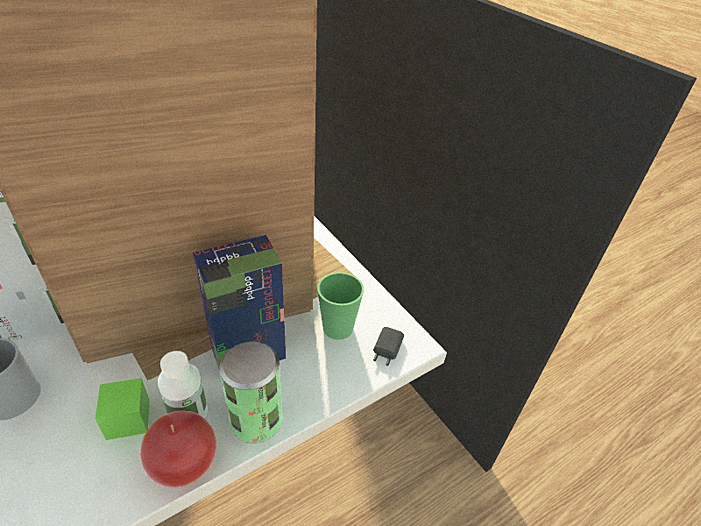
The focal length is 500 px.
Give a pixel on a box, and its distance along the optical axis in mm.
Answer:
[242, 294], 597 mm

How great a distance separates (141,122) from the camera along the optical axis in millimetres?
504

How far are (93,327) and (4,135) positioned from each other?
0.274 m

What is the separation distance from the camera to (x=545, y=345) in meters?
1.009

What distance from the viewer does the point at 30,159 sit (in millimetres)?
490

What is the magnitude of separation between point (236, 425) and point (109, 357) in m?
0.231

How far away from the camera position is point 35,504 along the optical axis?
549mm

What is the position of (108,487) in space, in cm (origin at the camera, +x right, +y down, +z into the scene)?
(-27.5, 25.5, 56.7)

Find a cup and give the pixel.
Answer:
(339, 314)

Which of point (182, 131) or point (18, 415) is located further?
point (18, 415)

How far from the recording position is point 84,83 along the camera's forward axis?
1.519 feet

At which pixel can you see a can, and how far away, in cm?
(252, 391), 54.1 cm

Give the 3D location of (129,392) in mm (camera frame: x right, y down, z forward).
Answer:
(-268, 156, 606)

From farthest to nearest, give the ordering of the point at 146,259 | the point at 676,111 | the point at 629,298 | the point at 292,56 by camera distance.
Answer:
1. the point at 629,298
2. the point at 676,111
3. the point at 146,259
4. the point at 292,56

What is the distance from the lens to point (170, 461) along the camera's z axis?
52.8cm

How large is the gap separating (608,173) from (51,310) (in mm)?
843

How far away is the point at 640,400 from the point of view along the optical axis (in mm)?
1560

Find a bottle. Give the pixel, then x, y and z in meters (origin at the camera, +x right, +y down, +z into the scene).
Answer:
(181,385), at (-0.194, 0.140, 0.575)

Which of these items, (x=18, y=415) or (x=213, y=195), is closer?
(x=213, y=195)

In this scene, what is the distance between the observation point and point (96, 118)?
48.7 centimetres

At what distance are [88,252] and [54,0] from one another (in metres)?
0.269
